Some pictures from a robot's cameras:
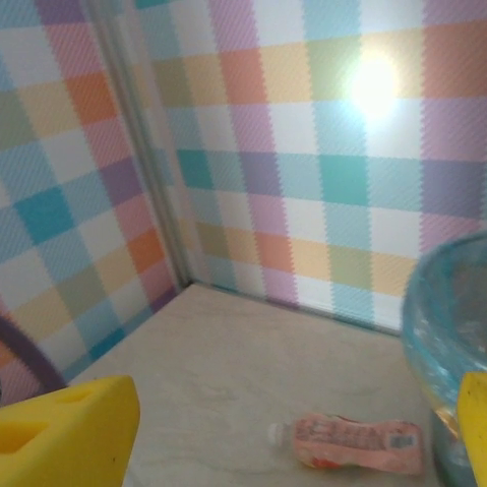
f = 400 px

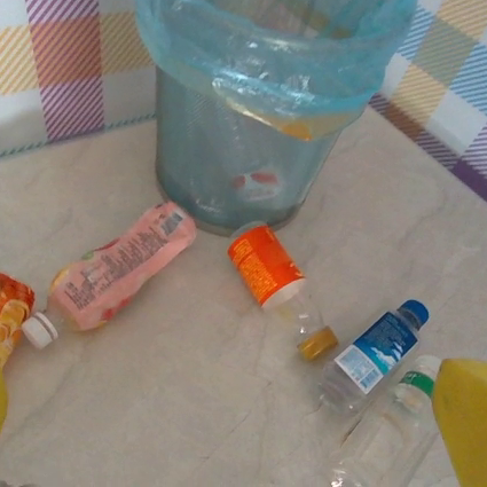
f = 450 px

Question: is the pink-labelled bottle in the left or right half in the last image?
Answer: Left.

